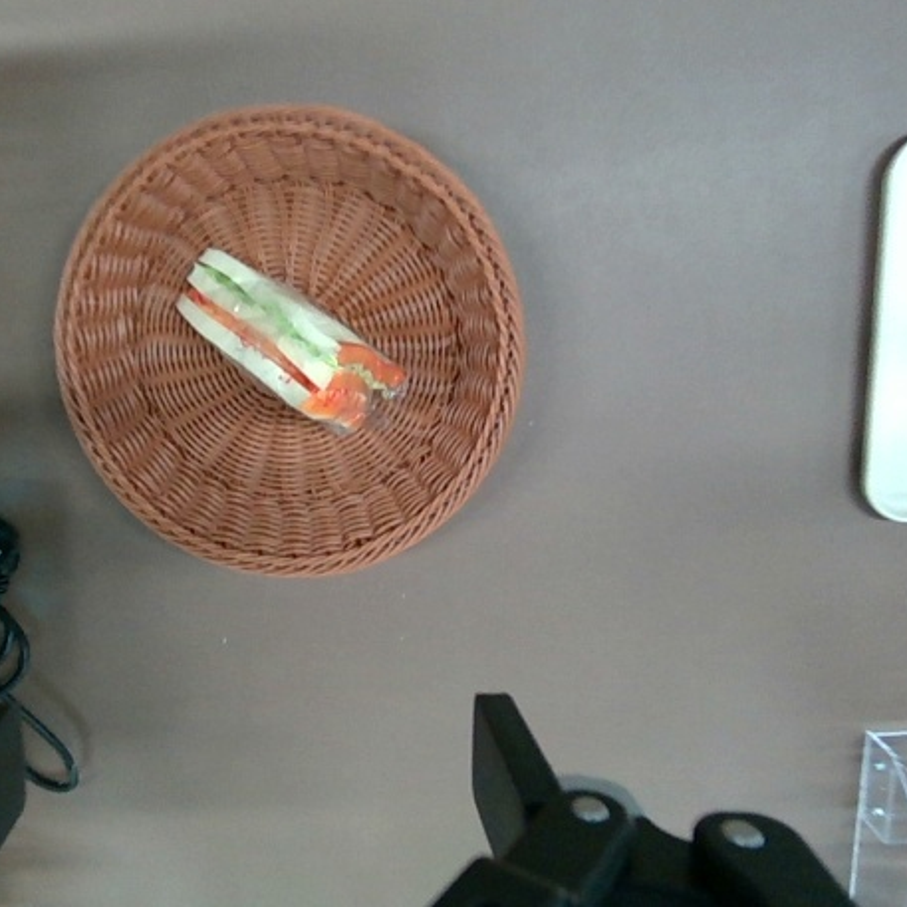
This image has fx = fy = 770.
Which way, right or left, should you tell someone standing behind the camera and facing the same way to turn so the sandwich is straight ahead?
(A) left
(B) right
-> (A)
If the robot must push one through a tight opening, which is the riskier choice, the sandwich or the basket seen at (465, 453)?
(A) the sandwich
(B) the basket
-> (B)
